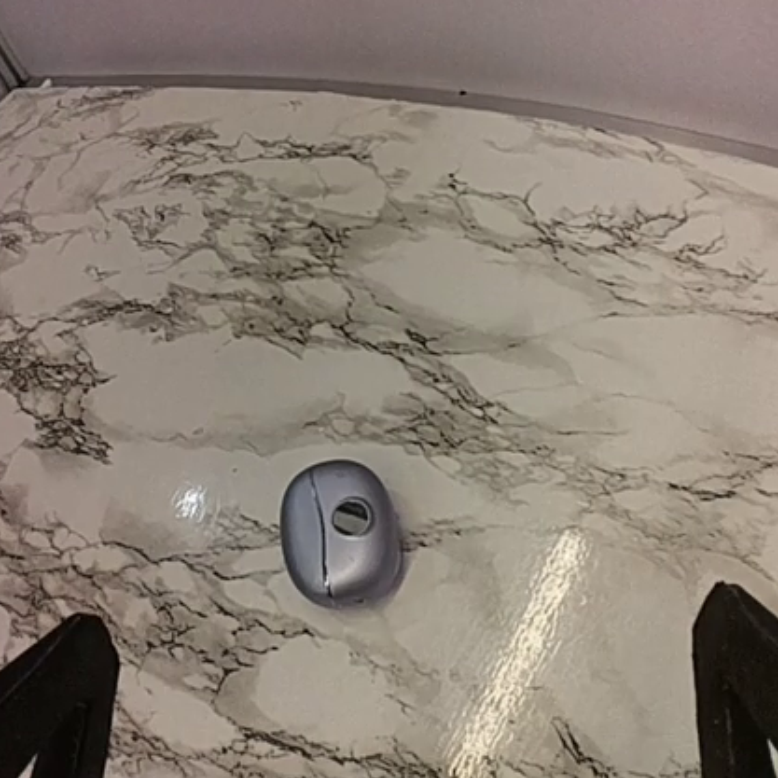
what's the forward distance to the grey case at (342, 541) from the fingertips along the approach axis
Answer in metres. Still 0.120 m.
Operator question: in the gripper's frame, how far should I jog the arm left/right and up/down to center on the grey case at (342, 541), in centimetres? It's 1.5 cm left and 9.2 cm down.
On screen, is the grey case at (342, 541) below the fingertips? No.
